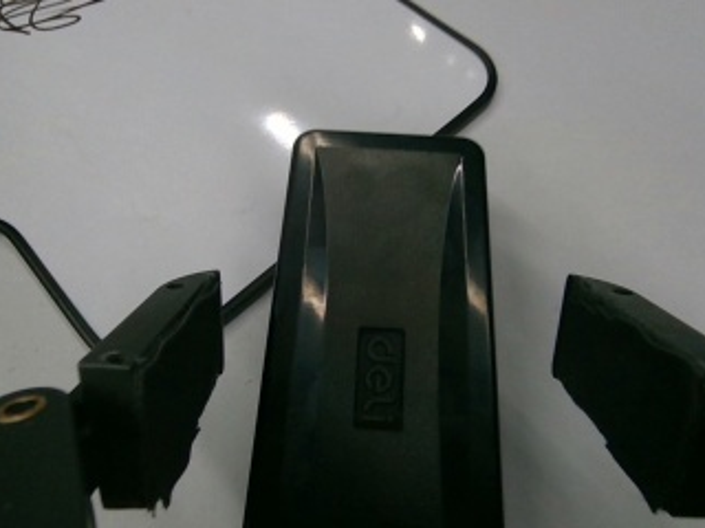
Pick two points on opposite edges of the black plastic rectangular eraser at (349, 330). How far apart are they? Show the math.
True size ≈ 4.7 cm
Edges: (269, 330), (490, 330)
Size in the image = 490 − 269 = 221 px
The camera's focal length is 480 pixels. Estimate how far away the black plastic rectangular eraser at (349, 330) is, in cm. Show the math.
Depth = focal length × true size ÷ size in the image = 480 × 4.7 ÷ 221 = 10.2 cm
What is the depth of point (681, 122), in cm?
15.7
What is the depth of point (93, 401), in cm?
6.3
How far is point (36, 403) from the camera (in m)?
0.060
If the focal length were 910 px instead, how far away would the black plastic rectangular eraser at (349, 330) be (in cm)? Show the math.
Depth = focal length × true size ÷ size in the image = 910 × 4.7 ÷ 221 = 19.4 cm
